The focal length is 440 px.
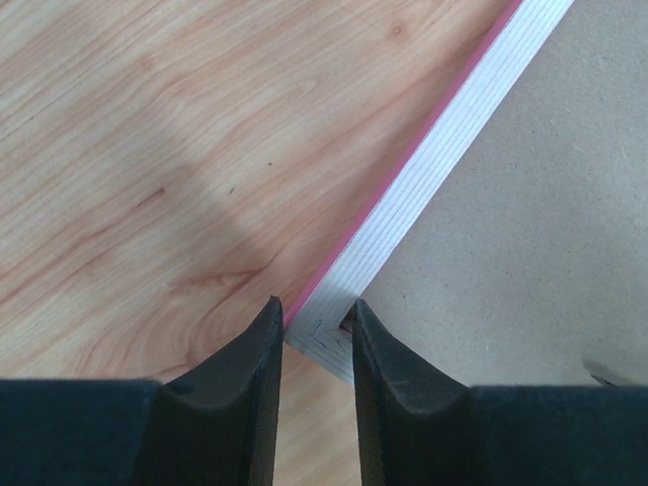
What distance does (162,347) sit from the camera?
6.28 inches

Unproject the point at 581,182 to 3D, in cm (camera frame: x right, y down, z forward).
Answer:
(9.3, -2.2, 15.8)

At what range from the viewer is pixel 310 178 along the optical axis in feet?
0.517

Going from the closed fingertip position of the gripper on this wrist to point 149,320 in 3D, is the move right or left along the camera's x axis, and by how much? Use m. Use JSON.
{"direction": "left", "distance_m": 0.062}

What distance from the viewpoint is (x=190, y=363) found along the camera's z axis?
161mm

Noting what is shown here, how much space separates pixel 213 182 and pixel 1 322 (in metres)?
0.090

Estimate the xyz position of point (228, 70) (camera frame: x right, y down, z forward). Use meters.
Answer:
(-0.033, -0.059, 0.151)

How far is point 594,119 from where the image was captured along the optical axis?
15.6cm

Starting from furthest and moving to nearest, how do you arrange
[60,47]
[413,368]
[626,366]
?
[626,366] → [60,47] → [413,368]

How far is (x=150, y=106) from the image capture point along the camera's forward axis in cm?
15.0

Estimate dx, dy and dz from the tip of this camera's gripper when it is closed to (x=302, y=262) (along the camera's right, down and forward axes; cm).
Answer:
(-0.7, -1.3, 1.2)

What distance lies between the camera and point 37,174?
0.487ft

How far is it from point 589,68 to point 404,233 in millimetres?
89

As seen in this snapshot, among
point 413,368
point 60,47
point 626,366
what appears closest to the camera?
point 413,368

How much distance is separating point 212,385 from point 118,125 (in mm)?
111

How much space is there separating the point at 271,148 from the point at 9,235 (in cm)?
9.6

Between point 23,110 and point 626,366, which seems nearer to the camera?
point 23,110

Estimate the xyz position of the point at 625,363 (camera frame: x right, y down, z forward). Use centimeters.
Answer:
(11.6, 4.7, 16.7)

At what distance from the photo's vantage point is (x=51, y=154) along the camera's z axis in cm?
14.8

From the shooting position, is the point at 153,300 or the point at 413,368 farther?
the point at 153,300

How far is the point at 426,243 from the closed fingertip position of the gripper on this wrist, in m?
0.043

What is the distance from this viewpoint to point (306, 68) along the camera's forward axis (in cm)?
15.3

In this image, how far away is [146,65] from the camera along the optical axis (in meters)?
0.148

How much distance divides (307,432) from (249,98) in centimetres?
12.6

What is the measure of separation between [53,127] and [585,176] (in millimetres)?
188

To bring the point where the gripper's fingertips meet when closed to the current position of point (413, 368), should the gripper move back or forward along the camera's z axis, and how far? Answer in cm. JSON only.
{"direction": "back", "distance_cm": 6.3}

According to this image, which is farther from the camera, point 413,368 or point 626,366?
point 626,366
